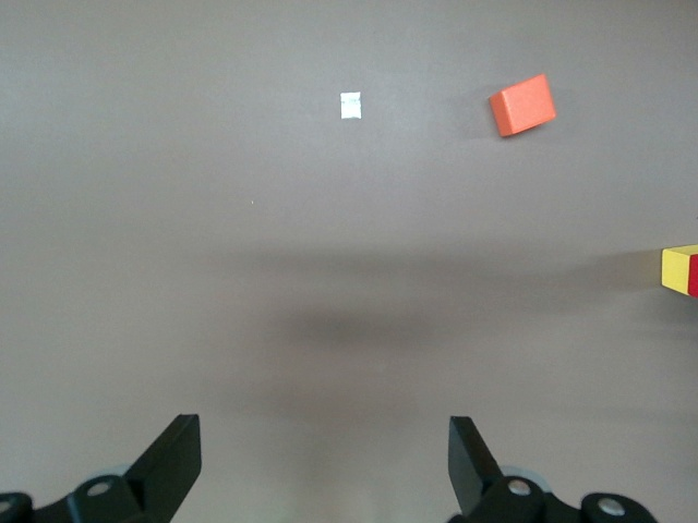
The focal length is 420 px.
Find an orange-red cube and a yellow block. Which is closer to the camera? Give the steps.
Orange-red cube: pixel (521, 106), depth: about 46.5 cm
Yellow block: pixel (677, 256), depth: about 51.5 cm
Depths: 46.5 < 51.5
Closer to the camera: orange-red cube
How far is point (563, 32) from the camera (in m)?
0.487
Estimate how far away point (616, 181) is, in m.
0.521
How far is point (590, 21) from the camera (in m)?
0.483
